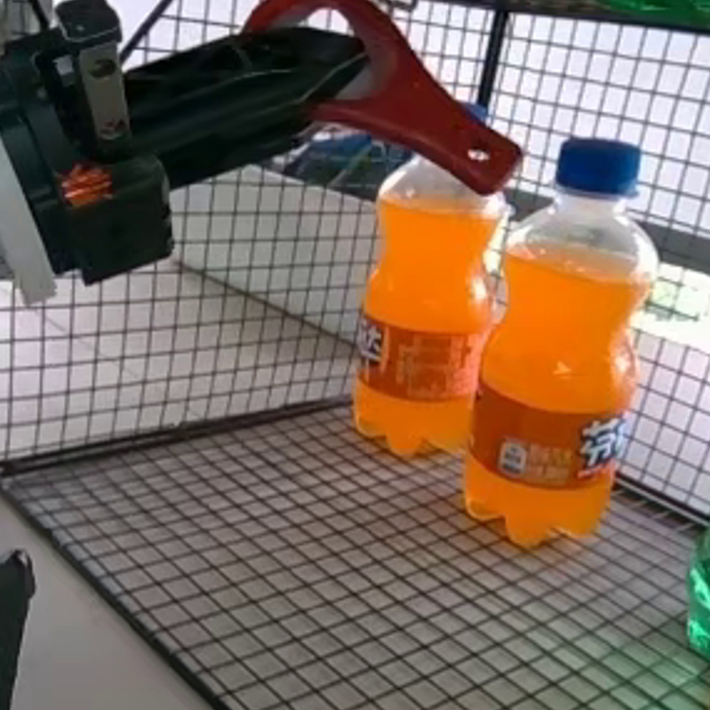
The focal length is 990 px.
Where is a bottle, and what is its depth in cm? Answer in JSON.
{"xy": [554, 394], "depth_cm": 38.4}
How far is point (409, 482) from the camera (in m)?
0.464
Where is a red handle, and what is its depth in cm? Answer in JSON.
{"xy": [404, 108], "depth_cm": 28.9}
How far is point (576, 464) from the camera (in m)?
0.396
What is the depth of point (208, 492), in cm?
43.8
